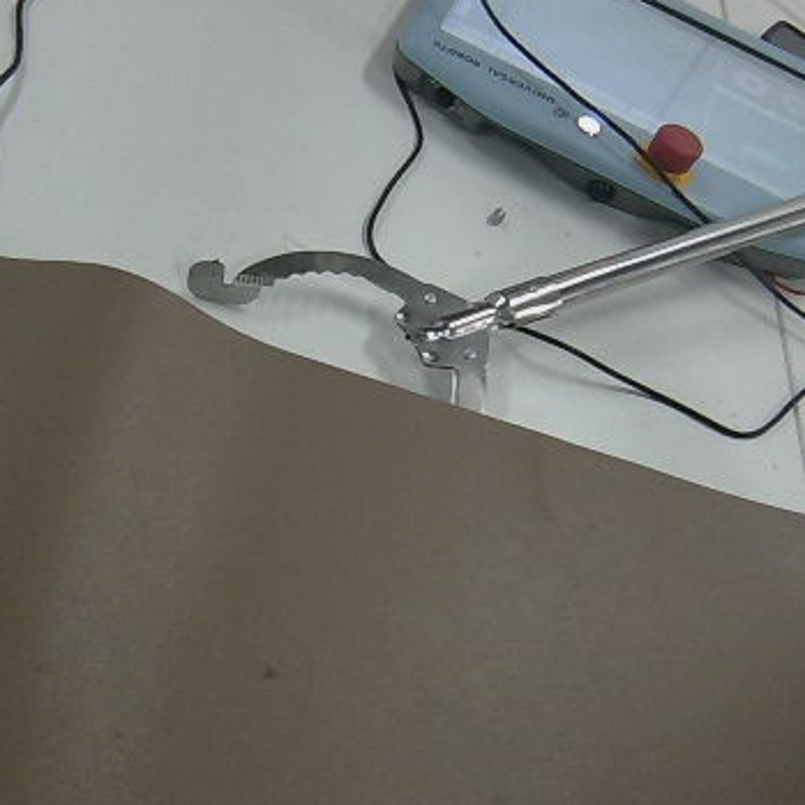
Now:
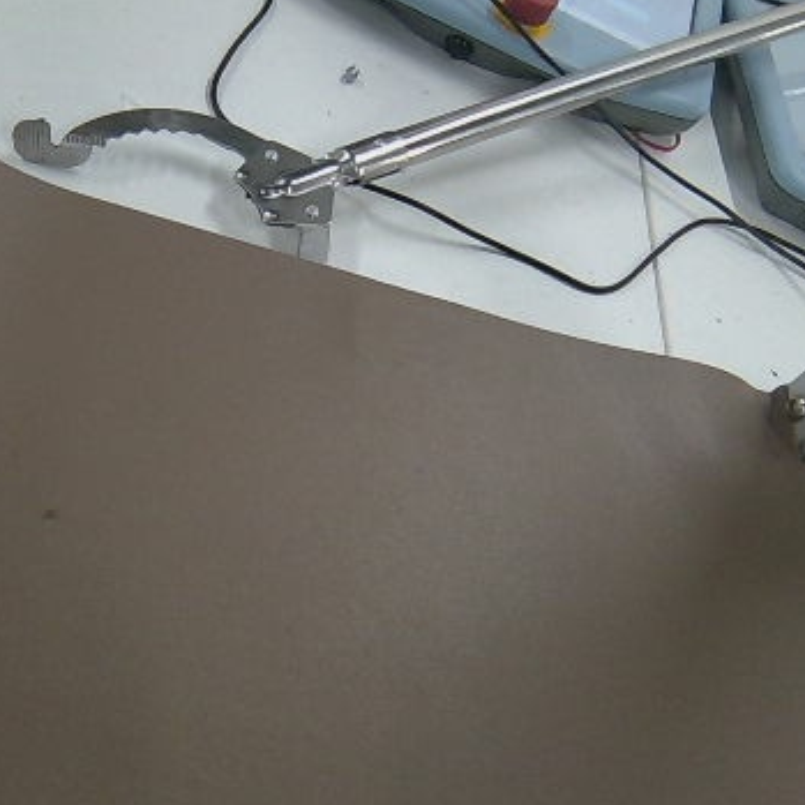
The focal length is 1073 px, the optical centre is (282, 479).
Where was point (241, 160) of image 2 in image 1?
[400, 302]
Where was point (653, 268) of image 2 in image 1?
[795, 414]
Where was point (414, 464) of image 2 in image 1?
[609, 630]
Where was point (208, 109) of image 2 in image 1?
[366, 250]
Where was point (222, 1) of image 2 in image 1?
[375, 144]
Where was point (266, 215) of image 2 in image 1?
[425, 356]
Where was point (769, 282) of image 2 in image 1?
out of view
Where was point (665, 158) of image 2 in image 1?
[801, 302]
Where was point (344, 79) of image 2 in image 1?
[491, 221]
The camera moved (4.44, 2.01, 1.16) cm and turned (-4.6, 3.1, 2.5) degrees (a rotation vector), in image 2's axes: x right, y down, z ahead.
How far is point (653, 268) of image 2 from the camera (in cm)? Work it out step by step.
In image 1: (795, 414)
Lens distortion: small
Without the rotation = (795, 414) rotated by (4.6, -3.1, -2.5) degrees = (724, 309)
Shift in x = 724 − 653 = 71 px
Pixels from centre = 724 − 282 = 442 px
Depth = (focal length × move right − pixels from centre × move ahead) / shift = (1073 × 4.44 − 442 × 1.16) / 71 = (4764.12 − 512.72) / 71 = 4251.4 / 71 = 59.9 cm
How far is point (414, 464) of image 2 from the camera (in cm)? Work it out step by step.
In image 1: (609, 630)
Lens distortion: small
Without the rotation = (609, 630) rotated by (4.6, -3.1, -2.5) degrees = (549, 529)
Shift in x = 549 − 414 = 135 px
Pixels from centre = 549 − 282 = 267 px
Depth = (focal length × move right − pixels from centre × move ahead) / shift = (1073 × 4.44 − 267 × 1.16) / 135 = (4764.12 − 309.72) / 135 = 4454.4 / 135 = 33.0 cm
